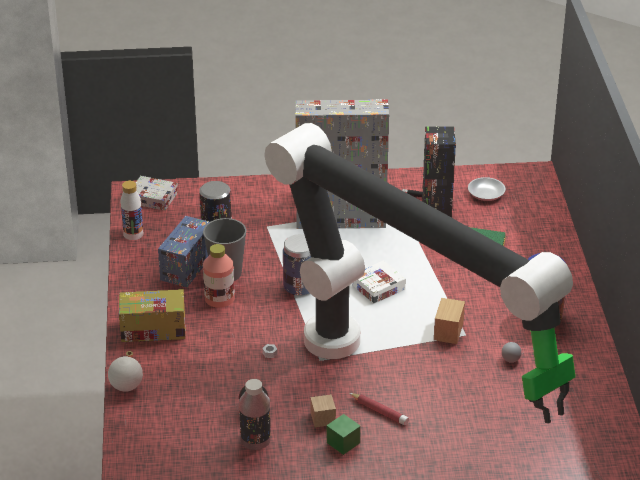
Determine whether the bowl at 486,188 is located at a distance greater than 2 m from the camera. Return a boolean.
True
camera to the point at 352,226 distance pls
3.63 m
Camera-to-block at 343,434 range?
3.05 m
Now find how far the point at 260,410 is from the block at 343,434.
0.16 m
